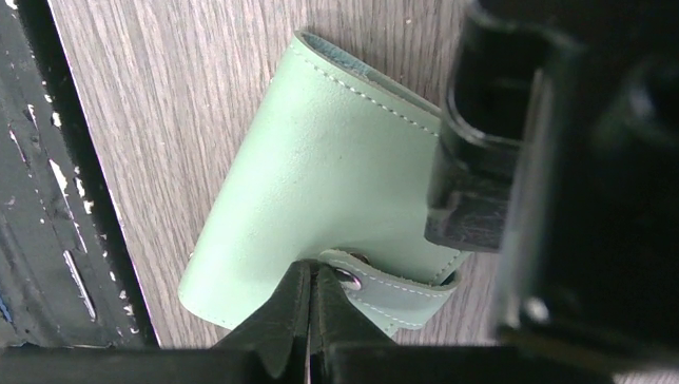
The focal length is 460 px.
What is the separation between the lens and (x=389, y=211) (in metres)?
0.133

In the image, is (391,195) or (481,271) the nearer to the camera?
(391,195)

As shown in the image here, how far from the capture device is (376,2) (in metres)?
0.120

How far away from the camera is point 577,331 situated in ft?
0.075

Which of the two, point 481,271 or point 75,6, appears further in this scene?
point 481,271

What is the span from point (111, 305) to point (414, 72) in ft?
0.515

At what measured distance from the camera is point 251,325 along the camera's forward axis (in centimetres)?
8.9

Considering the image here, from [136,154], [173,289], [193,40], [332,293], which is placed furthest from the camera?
[173,289]

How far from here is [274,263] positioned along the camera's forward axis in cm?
14.6

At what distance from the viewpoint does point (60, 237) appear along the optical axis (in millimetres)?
174

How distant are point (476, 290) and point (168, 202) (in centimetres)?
11.4

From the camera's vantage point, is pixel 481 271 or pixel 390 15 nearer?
pixel 390 15

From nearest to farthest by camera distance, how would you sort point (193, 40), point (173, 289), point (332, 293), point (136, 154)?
point (332, 293) → point (193, 40) → point (136, 154) → point (173, 289)

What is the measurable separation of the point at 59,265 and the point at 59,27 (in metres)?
0.098

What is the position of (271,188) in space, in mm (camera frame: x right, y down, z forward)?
(-20, -1, 131)

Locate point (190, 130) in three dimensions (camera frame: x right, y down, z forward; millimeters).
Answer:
(-47, -19, 144)

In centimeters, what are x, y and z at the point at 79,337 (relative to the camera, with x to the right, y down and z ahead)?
(-12.1, 6.7, 20.2)

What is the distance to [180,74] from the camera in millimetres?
135

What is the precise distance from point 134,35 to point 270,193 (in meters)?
0.060

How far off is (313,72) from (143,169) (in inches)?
2.99

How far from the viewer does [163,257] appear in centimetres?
17.3

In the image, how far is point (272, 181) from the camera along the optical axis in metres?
0.129

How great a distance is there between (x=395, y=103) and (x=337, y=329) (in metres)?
0.057
